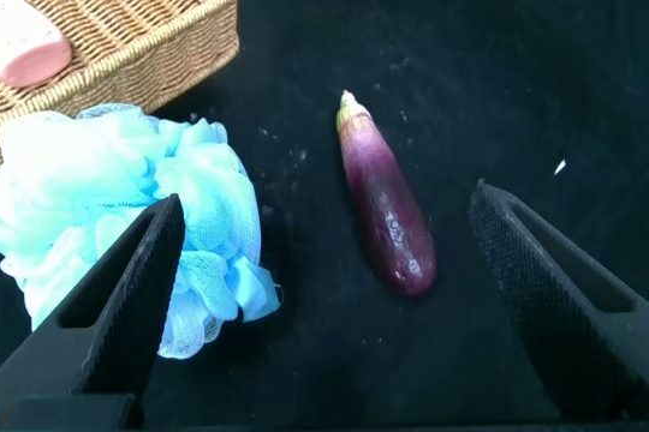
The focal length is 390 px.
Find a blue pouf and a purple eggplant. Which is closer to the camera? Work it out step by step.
Blue pouf: pixel (109, 205), depth ≈ 16.6 cm
Purple eggplant: pixel (386, 210), depth ≈ 26.2 cm
Depths: 16.6 < 26.2
Closer: blue pouf
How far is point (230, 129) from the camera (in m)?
0.30
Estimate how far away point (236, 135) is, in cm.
30.2
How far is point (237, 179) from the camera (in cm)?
19.7
